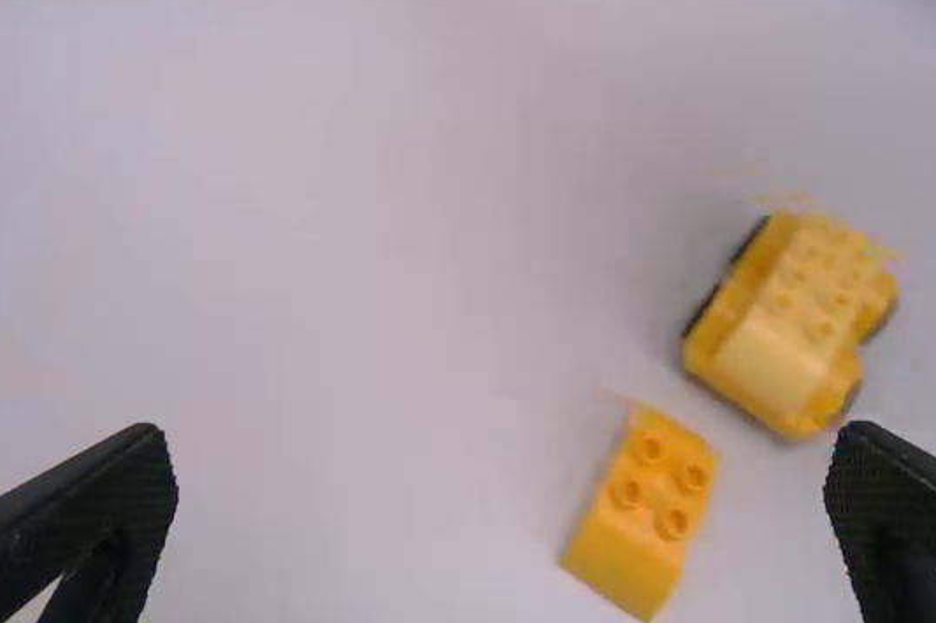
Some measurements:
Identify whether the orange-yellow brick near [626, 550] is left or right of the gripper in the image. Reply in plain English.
My answer: right.

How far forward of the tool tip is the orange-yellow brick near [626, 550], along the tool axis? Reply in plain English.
Roughly 7.0 cm ahead of the tips.

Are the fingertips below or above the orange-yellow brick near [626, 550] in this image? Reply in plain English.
The fingertips appear above the orange-yellow brick near [626, 550] in the image.

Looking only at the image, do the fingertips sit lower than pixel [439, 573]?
No.

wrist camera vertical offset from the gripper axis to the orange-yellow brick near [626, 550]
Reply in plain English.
Should be 11.1 cm down.

